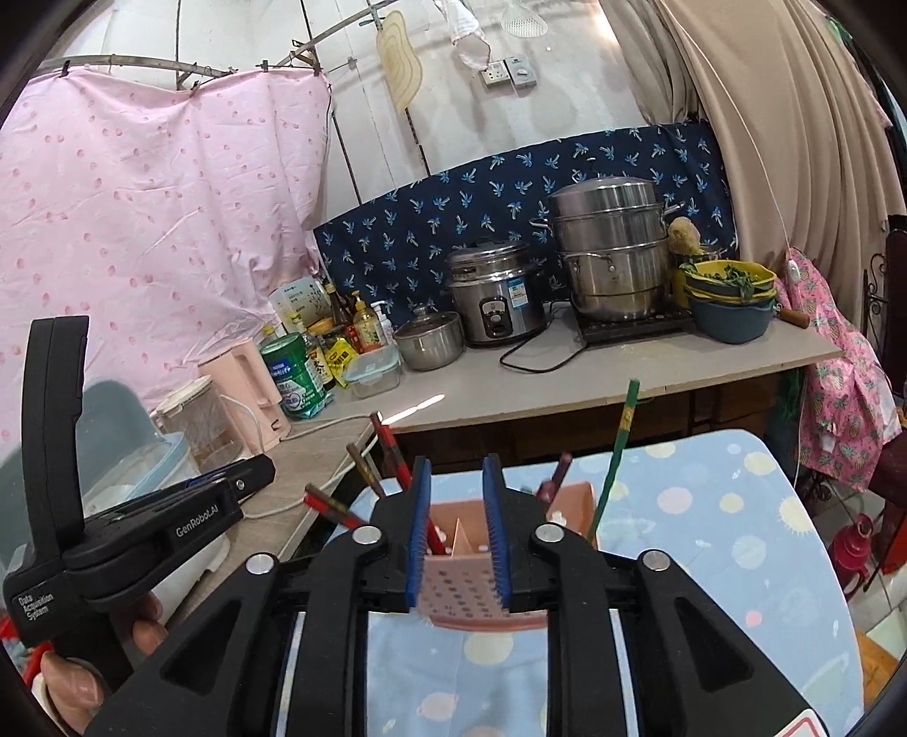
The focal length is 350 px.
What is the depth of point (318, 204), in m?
1.150
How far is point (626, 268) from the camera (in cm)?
66.9
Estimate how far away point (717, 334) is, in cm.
61.0
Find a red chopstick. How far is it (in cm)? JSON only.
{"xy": [382, 431], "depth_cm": 30.5}
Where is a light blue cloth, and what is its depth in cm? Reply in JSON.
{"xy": [710, 500], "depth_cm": 33.9}
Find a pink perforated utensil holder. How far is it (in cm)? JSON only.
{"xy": [458, 597], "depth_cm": 28.1}
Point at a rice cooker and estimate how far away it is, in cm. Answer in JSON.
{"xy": [489, 277], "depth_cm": 84.6}
